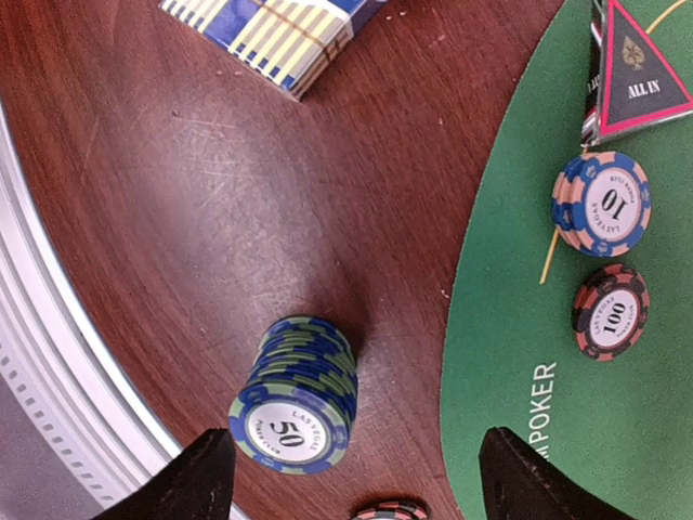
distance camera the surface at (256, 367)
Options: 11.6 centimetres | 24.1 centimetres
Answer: 11.6 centimetres
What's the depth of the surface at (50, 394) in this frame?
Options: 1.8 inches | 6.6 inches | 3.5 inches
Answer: 6.6 inches
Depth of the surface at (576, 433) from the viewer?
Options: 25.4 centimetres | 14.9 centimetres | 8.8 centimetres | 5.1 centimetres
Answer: 14.9 centimetres
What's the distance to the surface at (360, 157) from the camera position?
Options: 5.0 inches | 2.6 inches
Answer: 5.0 inches
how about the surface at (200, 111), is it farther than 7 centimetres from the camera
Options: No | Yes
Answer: Yes
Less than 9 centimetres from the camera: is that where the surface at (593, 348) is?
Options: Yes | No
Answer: No
